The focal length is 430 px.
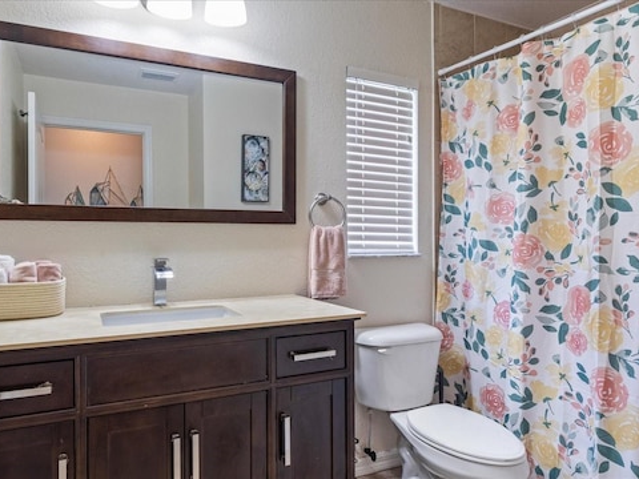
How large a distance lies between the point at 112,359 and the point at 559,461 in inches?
72.1

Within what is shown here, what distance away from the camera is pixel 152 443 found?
49.3 inches

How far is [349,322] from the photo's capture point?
1.62m

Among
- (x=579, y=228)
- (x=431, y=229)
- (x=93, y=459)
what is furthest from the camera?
(x=431, y=229)

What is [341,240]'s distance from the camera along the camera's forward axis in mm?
2046

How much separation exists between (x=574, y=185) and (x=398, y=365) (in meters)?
1.06

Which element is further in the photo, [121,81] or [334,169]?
[334,169]

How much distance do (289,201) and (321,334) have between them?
71cm

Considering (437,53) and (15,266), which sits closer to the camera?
(15,266)

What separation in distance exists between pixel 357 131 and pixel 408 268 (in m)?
0.78

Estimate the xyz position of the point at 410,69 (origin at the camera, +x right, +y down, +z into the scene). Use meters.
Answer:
(0.49, -0.92, 2.39)

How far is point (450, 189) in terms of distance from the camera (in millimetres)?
2389

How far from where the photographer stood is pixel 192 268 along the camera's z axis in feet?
5.92

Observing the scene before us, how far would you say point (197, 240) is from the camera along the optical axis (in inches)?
71.5

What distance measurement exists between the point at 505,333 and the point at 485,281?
0.85ft

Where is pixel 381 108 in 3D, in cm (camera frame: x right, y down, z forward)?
(32, -69, 229)

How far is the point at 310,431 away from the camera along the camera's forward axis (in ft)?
5.00

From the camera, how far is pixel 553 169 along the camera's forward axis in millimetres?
1929

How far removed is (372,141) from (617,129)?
3.28ft

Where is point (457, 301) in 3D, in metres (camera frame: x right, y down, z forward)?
(0.72, 0.33, 2.35)

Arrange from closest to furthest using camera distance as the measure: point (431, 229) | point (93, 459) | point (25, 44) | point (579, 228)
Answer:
point (93, 459)
point (25, 44)
point (579, 228)
point (431, 229)

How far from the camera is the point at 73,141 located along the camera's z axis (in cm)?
157

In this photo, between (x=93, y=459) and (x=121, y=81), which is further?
(x=121, y=81)
